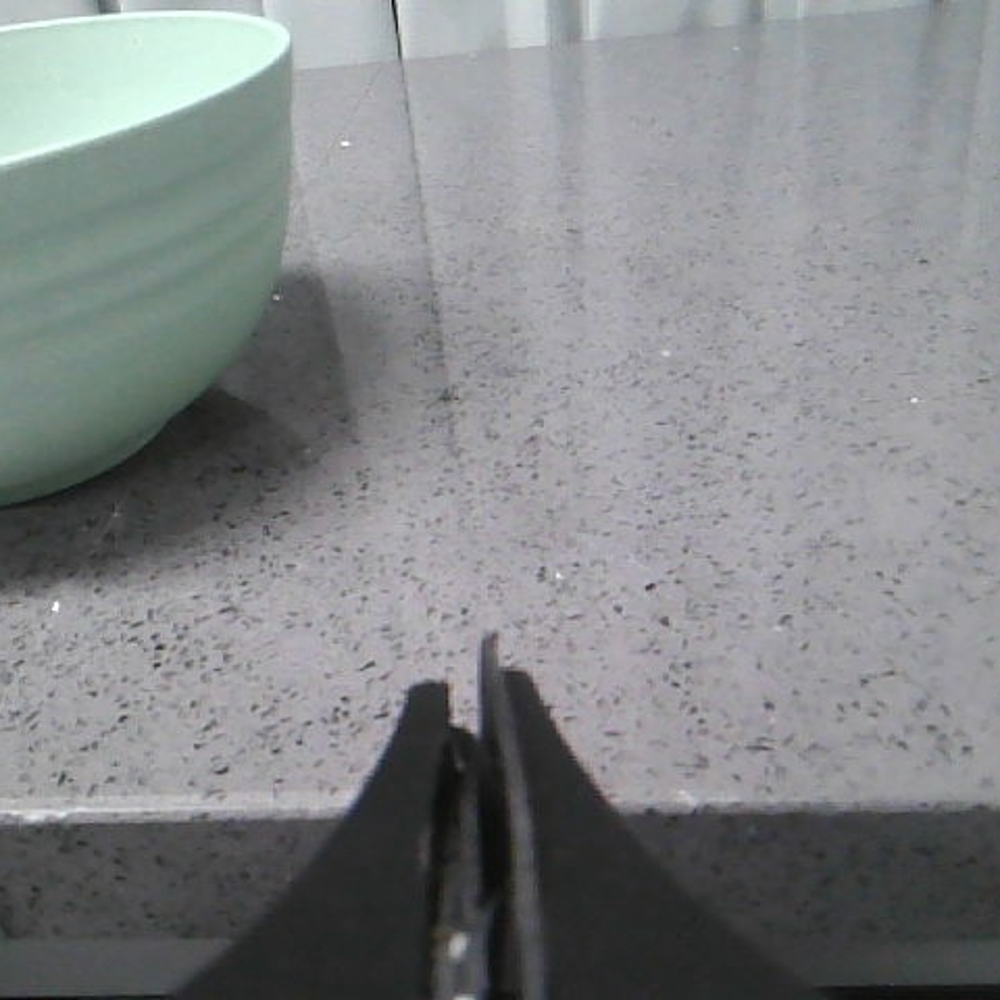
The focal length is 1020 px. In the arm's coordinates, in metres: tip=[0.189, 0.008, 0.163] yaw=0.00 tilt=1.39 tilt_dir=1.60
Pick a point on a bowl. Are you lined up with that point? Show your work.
Bowl: pixel (21, 251)
Where the gripper would land, going straight down: below the image
Gap right in the image ≈ -0.082 m
Gap up in the image ≈ 0.109 m
Image right, in the arm's axes = (cos(yaw), sin(yaw)) = (cos(0.00), sin(0.00)) = (1.000, 0.000)
Image up, in the arm's axes = (-sin(yaw), cos(yaw)) = (0.000, 1.000)
Move = gap right × image right + gap up × image up = -0.082 × (1.000, 0.000) + 0.109 × (0.000, 1.000) = (-0.082, 0.109) m
New position = tip + move = (0.189, 0.008) + (-0.082, 0.109) = (0.107, 0.117) m
Length of the move = √((-0.082)² + 0.109²) = 0.136 m
Lined up (within 0.02 m)? 0.136 ≥ 0.02, so no
